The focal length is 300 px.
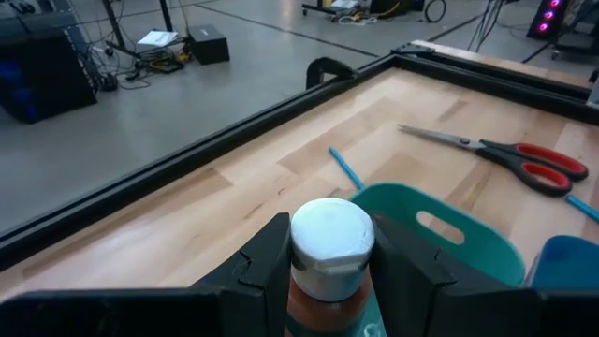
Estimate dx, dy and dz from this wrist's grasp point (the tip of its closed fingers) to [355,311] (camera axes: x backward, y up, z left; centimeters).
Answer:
(-0.2, -3.3, -1.0)

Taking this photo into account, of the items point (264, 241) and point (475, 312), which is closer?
point (475, 312)

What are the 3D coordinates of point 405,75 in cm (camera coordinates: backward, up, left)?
(-51.8, 16.5, -17.8)

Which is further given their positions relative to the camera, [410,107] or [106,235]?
[410,107]

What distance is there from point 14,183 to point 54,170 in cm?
18.0

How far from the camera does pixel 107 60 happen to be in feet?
9.17

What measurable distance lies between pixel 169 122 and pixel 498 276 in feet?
7.16

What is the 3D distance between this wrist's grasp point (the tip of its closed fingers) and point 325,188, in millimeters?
194

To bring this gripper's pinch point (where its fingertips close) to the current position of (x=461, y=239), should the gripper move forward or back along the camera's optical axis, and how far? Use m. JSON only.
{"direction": "forward", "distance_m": 0.098}

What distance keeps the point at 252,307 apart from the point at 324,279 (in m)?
0.05

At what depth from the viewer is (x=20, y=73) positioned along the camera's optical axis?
6.073 ft

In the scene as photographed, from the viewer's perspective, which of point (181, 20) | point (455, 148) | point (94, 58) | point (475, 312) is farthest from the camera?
point (181, 20)

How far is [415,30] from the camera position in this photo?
12.063 ft

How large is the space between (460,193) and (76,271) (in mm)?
341

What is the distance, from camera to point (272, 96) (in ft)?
7.75

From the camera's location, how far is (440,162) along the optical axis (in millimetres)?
335

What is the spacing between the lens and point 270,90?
2.45 meters

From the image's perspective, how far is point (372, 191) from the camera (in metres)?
0.21

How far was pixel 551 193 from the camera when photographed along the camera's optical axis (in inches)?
11.47

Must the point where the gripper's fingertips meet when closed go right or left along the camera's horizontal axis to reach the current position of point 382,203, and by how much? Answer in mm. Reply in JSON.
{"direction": "right", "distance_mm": 48}

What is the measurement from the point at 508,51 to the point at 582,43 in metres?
0.68

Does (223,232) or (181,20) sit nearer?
(223,232)

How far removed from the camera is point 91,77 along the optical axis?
2.27 metres

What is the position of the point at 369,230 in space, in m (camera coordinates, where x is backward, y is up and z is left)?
(-0.094, -0.018, -0.021)

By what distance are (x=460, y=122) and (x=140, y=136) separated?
6.488 ft

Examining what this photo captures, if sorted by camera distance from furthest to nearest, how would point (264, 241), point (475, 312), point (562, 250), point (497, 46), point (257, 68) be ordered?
point (497, 46) > point (257, 68) > point (562, 250) > point (264, 241) > point (475, 312)

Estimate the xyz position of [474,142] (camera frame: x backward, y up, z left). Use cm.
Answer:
(-35.4, 3.4, -20.2)
